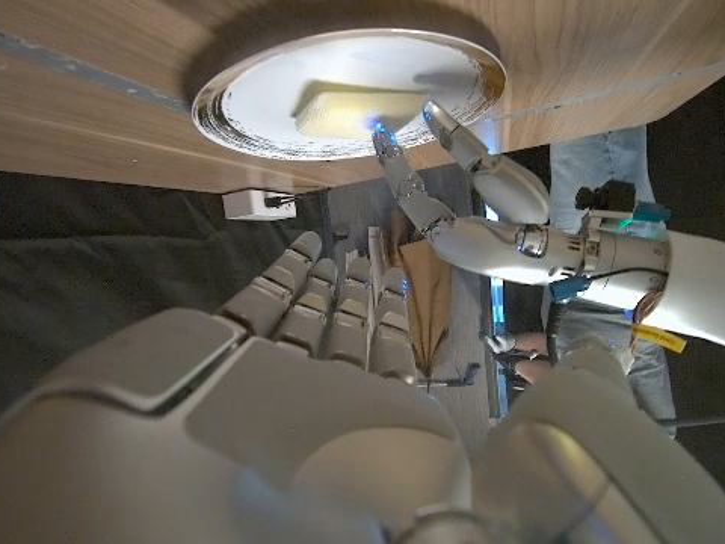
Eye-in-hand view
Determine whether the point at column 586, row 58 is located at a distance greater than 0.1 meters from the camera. Yes
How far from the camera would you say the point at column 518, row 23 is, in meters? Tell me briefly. 0.228 meters.
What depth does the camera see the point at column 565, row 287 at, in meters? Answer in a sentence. It's about 0.260 meters away.
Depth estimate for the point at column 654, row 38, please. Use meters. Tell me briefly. 0.272 meters, roughly.
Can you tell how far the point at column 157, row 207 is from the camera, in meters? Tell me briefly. 0.532 meters or so.
